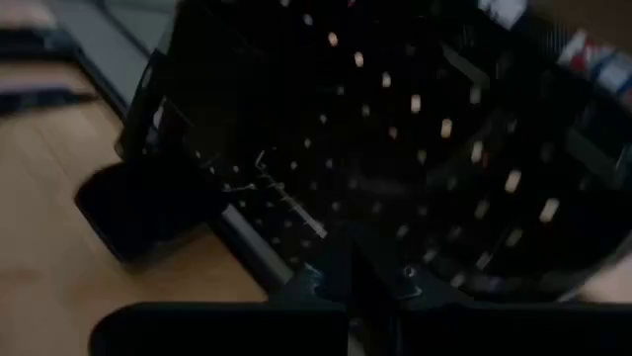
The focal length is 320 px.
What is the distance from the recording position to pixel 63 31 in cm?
53.8

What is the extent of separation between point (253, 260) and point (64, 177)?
24.5 centimetres

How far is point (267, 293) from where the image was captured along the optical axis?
0.391 metres

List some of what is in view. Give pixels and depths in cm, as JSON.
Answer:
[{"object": "peg board", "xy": [425, 138], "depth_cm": 26.5}]

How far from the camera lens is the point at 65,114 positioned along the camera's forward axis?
44.2cm

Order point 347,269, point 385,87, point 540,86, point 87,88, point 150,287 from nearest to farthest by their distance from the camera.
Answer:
point 347,269, point 540,86, point 385,87, point 150,287, point 87,88

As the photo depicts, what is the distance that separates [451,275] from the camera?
28.0cm

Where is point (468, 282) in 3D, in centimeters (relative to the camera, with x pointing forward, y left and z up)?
(27.3, -13.0, -8.8)

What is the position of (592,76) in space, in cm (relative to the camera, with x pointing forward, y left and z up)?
(20.4, -17.8, 6.6)

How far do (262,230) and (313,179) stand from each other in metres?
0.110

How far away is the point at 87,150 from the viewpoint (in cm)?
41.7

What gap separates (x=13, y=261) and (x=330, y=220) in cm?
30.2

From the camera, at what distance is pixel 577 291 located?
0.236 m

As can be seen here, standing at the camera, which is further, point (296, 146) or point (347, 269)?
point (296, 146)

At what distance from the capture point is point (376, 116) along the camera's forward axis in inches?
11.11

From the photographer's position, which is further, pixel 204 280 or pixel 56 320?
pixel 204 280

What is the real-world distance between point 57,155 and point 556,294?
54.0 cm

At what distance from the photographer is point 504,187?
244 millimetres
